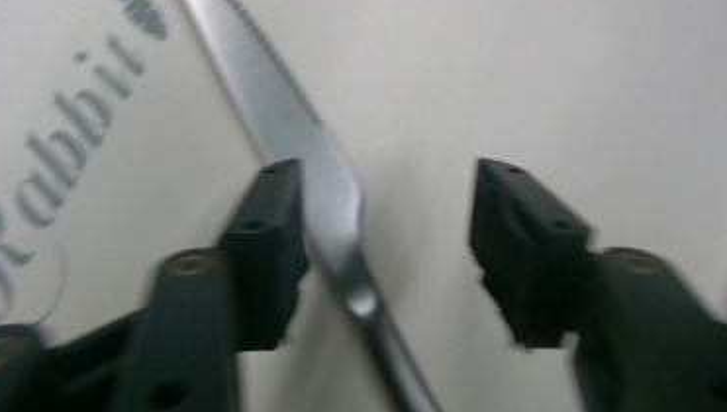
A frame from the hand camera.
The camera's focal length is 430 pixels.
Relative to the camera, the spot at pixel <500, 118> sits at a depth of 143 mm.
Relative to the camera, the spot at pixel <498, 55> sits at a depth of 146 mm.
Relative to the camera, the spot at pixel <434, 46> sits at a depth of 142 mm.
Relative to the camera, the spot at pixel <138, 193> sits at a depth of 120 mm.
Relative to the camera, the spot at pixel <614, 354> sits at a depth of 64 mm.
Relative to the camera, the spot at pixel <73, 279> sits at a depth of 114 mm.
